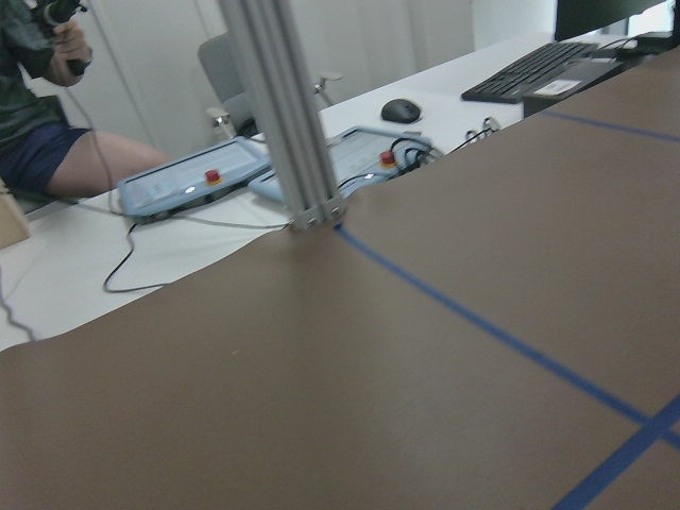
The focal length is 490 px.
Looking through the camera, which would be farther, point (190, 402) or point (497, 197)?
point (497, 197)

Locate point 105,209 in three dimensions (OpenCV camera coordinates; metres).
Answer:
(-0.483, -0.098, 1.017)

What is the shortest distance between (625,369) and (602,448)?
0.223 ft

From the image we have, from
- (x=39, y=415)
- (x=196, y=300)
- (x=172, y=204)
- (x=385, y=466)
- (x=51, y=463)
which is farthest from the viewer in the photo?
(x=172, y=204)

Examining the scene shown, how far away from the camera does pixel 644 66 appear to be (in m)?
0.802

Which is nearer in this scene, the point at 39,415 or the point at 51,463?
the point at 51,463

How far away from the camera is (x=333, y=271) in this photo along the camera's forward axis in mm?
494

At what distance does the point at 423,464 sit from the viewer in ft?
0.996

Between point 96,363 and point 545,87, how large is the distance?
87.4 cm

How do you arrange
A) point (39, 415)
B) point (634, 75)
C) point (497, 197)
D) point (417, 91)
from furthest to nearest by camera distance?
point (417, 91) → point (634, 75) → point (497, 197) → point (39, 415)

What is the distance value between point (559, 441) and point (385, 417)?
0.109m

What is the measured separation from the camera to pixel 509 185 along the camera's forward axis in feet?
1.860

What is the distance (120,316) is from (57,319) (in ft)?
0.937

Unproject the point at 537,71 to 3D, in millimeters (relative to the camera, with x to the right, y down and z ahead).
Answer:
(464, -437, 1161)

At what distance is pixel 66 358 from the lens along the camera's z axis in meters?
0.462

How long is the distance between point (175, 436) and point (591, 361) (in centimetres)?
30.0

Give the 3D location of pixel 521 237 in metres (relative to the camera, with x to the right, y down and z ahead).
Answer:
(0.176, -0.019, 0.481)

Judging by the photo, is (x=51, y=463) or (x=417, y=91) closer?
(x=51, y=463)

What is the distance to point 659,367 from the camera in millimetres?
328

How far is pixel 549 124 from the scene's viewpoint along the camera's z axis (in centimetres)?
68.5

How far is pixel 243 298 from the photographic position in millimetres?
486

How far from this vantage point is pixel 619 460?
28.1cm

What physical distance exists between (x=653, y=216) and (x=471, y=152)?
0.250m
